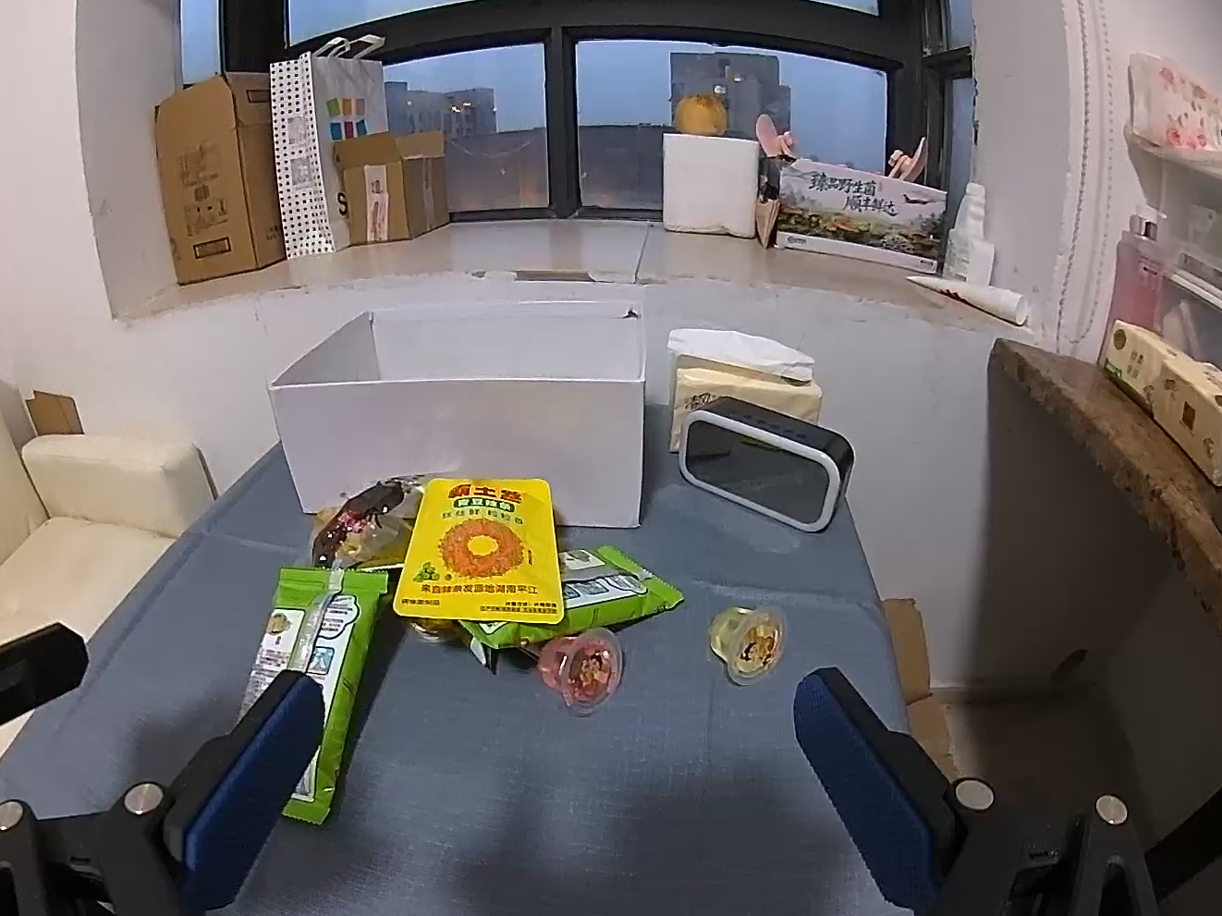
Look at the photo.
Tell me how wide the yellow packet at (483,550) is. Tell me briefly. Answer: Close to 8.6cm.
Which is closer to the camera if you compare the white box at (458,387) and the yellow packet at (483,550)? Answer in a sentence. Answer: It looks like the yellow packet is nearer.
